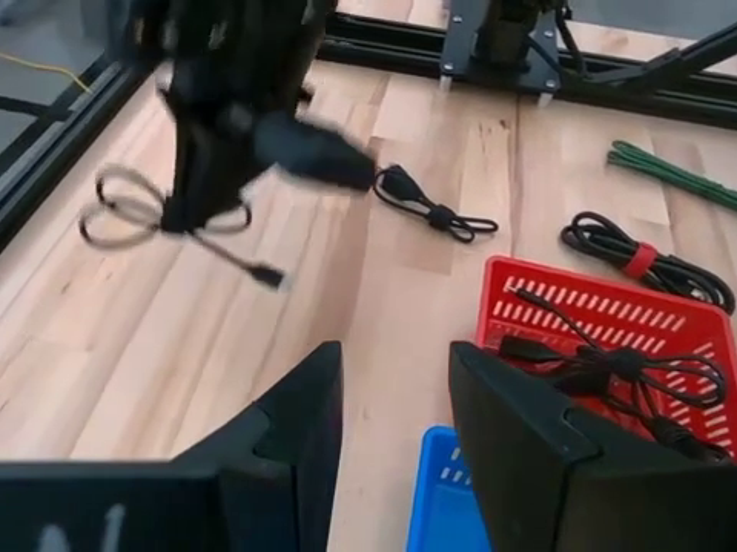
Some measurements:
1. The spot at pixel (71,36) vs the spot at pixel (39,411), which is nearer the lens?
The spot at pixel (39,411).
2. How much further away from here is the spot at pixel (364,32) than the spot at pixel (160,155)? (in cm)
13.1 centimetres.
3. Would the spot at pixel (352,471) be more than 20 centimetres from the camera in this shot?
Yes.
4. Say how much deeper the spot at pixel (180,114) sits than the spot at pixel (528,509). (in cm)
18.9 centimetres.
